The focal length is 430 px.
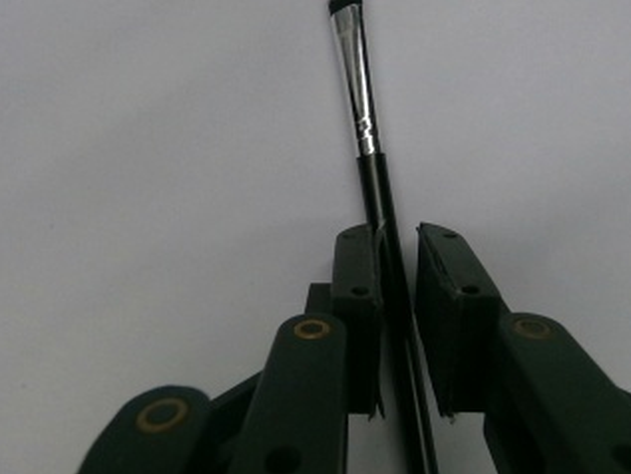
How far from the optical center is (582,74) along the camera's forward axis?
0.357ft

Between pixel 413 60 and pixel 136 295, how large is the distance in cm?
9.6

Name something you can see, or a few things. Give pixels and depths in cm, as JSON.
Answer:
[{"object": "slim makeup brush", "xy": [357, 88], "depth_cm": 11.3}]

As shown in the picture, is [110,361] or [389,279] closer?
[389,279]

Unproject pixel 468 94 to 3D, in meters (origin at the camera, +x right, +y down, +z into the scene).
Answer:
(0.041, -0.038, 0.112)

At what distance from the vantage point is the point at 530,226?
10.7cm

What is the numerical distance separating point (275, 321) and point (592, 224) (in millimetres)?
85

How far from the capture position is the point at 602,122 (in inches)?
4.22

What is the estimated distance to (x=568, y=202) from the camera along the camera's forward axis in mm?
106

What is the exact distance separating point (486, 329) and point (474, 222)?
4.8 centimetres

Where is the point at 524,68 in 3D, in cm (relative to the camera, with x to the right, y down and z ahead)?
(5.6, -4.5, 11.1)

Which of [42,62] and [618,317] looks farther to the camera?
[42,62]

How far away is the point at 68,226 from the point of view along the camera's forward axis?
120 mm

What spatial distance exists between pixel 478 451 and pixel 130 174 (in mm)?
112

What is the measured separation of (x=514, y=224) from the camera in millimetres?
107

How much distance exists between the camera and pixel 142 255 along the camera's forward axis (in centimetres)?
11.7

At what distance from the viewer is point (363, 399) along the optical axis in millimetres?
75
